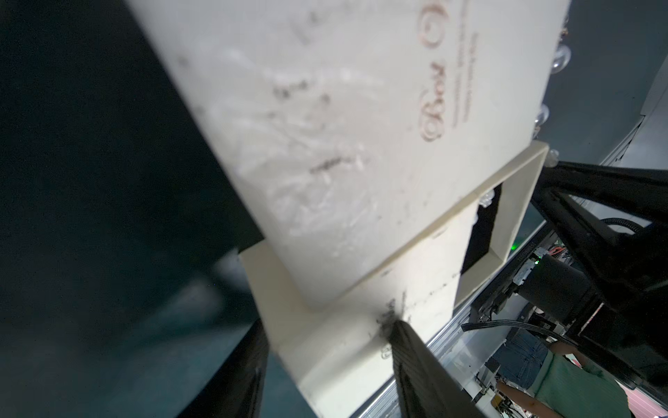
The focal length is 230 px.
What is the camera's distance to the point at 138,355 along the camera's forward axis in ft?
0.26

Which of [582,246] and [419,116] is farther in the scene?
[582,246]

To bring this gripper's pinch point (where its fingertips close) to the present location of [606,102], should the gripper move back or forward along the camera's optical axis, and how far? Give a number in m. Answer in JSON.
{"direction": "forward", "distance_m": 0.102}

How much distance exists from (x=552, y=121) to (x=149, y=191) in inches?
8.72

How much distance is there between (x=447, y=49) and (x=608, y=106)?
10.86 inches

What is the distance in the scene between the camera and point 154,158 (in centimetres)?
5.8

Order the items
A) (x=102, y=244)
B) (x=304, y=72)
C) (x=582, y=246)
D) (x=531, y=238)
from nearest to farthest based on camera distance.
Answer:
(x=304, y=72)
(x=102, y=244)
(x=582, y=246)
(x=531, y=238)

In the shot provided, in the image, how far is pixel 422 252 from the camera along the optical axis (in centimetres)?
7.2

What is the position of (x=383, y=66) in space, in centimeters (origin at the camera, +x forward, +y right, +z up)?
(4.1, 0.9, 2.3)

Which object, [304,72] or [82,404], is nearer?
[304,72]

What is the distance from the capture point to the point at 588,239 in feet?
0.45

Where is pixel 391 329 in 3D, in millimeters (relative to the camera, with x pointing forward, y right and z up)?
(87, 22, -43)

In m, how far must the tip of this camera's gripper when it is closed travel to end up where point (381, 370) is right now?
0.03

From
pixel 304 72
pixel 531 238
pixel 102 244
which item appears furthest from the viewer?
pixel 531 238

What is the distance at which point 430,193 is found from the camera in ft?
0.21

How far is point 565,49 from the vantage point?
123 millimetres

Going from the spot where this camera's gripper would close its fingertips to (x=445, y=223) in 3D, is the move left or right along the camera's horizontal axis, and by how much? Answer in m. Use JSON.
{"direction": "right", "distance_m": 0.035}

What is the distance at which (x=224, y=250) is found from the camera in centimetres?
7.9

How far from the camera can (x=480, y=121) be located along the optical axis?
60mm

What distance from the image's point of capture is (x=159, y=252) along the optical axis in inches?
2.68

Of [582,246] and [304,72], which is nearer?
[304,72]

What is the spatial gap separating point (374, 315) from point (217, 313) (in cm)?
5.9

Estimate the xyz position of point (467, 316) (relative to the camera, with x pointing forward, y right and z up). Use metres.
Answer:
(0.295, 0.172, -0.131)

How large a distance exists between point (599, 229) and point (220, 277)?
0.667ft

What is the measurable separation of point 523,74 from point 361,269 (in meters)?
0.06

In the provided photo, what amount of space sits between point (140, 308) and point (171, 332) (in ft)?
0.05

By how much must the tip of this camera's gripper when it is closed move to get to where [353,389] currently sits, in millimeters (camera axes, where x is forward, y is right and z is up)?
(-3, 9, -18)
